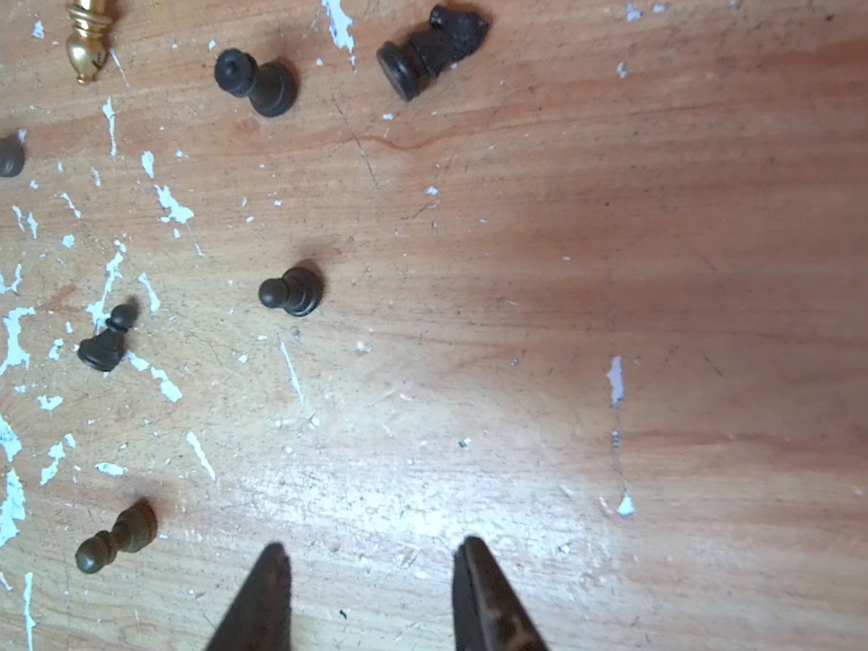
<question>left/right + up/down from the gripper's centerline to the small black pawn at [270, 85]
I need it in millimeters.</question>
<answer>Move 36 mm left and 62 mm up.</answer>
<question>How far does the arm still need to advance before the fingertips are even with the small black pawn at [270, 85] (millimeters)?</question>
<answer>Roughly 116 mm.</answer>
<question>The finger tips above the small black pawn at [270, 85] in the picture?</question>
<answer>No.</answer>
